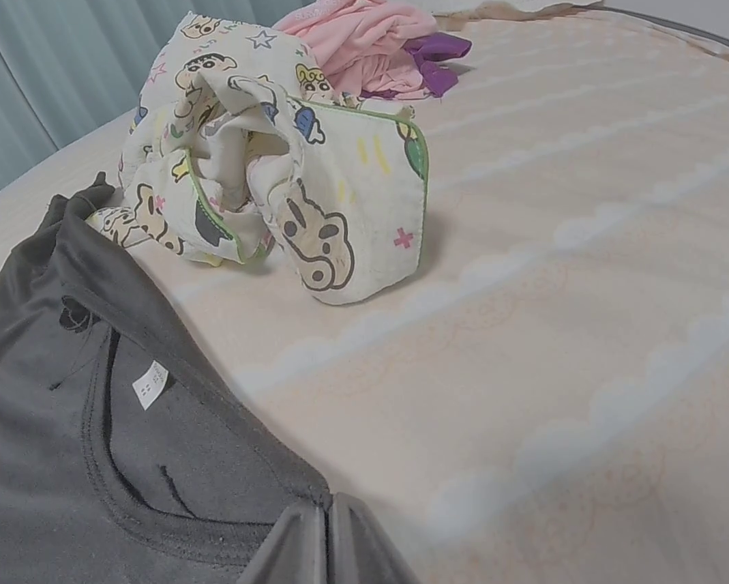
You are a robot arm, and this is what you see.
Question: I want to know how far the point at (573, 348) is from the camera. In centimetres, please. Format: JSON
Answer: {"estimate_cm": 12.0}

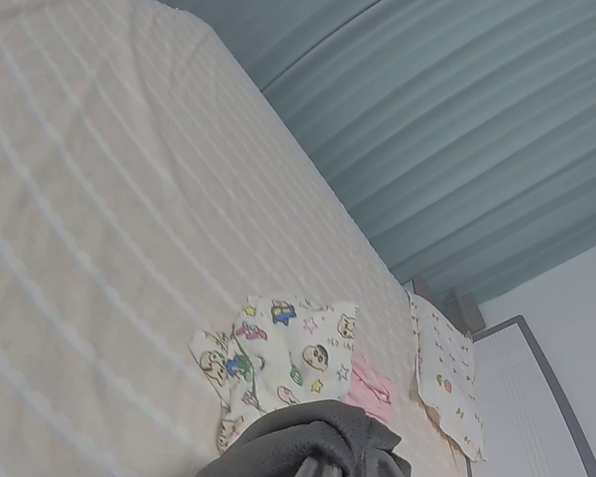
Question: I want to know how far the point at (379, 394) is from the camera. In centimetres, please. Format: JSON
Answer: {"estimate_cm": 52.6}

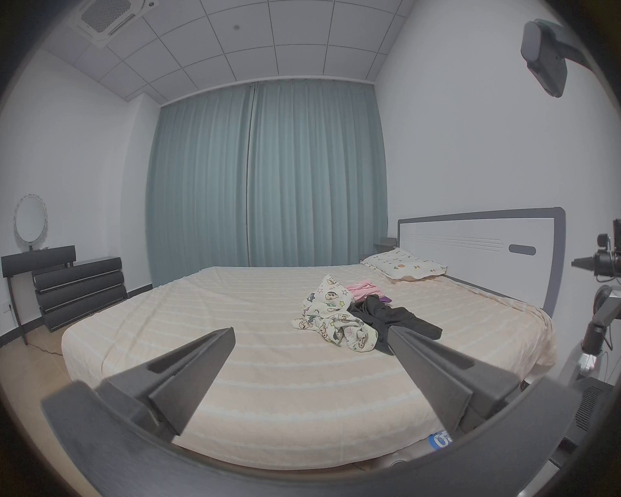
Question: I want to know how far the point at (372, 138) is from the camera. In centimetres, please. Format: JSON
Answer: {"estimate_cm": 183.5}

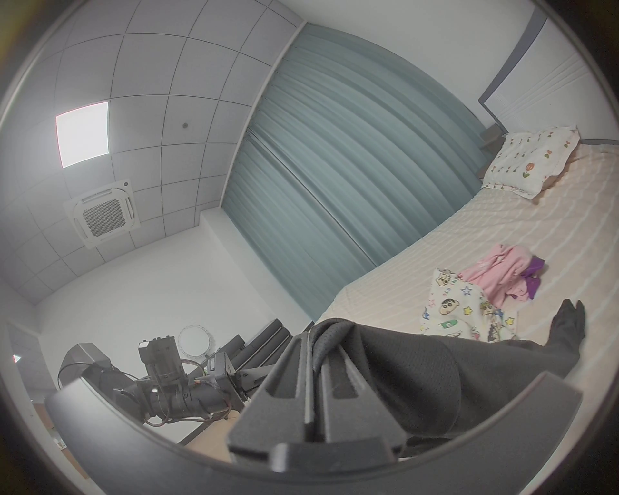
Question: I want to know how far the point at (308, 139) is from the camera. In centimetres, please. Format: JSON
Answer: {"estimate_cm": 166.9}

